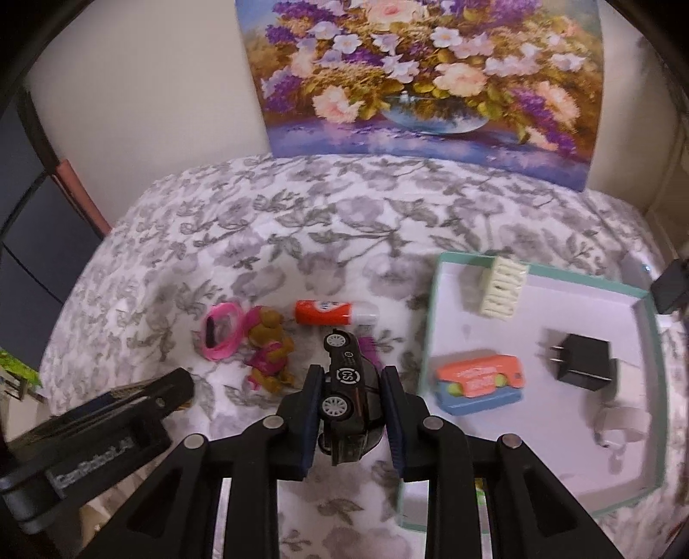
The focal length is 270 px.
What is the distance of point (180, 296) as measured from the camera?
11.93 inches

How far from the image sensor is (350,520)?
154 mm

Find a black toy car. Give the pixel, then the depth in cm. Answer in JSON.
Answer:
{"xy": [346, 396], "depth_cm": 10.0}

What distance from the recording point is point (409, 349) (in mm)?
223

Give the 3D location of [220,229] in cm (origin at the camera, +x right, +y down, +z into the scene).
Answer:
(-19.9, -11.3, 36.3)

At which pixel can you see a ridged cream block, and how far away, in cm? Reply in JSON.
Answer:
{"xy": [502, 287], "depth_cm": 18.9}

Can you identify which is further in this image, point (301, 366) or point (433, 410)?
point (301, 366)

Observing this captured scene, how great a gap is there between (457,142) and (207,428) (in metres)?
0.502

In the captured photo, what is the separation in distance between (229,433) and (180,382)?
12.5 cm

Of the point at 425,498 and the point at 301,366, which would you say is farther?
the point at 301,366

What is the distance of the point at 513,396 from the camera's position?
16.5 cm

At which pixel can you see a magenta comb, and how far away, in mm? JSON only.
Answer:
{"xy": [370, 346], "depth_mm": 221}

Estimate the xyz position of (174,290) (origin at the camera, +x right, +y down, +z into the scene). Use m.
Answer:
(-0.245, -0.018, 0.312)

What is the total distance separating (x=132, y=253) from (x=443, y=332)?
572mm

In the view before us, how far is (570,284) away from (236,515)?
0.315m

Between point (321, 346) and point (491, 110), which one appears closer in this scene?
point (321, 346)

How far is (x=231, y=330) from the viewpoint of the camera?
263 mm

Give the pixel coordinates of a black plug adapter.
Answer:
(584, 361)

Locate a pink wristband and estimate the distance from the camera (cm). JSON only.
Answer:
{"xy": [221, 329], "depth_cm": 26.6}

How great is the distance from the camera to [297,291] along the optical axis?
0.275 meters

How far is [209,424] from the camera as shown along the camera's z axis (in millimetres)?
210

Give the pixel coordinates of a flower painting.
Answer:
(422, 73)

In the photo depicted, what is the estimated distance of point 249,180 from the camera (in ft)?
1.409
